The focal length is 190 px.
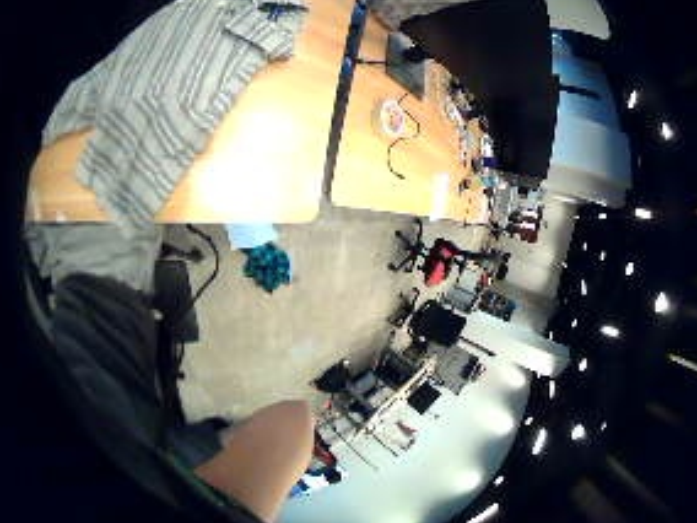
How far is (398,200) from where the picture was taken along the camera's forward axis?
59.6 centimetres

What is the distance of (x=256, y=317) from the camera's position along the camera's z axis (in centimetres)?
133.6

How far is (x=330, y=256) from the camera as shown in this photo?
1576 mm

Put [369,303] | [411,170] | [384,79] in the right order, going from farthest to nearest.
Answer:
[369,303]
[411,170]
[384,79]

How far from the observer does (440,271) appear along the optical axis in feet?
5.958

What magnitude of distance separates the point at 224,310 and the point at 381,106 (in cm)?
143.0

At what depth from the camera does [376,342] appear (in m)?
2.722

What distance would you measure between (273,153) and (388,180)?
1.225ft

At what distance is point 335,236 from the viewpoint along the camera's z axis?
1.535m

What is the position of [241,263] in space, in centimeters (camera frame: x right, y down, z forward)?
(-68.4, 3.7, 112.2)

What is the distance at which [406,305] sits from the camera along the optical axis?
114.26 inches

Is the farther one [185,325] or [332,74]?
[185,325]

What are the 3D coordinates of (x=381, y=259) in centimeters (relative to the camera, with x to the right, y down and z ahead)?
(35.5, -2.0, 203.3)

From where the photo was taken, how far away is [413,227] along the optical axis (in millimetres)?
2231

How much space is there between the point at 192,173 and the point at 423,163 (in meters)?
0.710

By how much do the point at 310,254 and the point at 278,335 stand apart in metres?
0.757

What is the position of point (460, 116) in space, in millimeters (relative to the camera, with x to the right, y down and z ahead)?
(622, -736, 733)

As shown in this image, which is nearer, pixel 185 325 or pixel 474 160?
pixel 185 325

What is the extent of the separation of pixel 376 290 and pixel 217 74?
2197 mm

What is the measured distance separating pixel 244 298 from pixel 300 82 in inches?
51.76

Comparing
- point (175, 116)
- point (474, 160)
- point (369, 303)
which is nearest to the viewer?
point (175, 116)

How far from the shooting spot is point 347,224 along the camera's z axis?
1.569 m

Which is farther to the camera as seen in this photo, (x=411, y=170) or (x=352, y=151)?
(x=411, y=170)
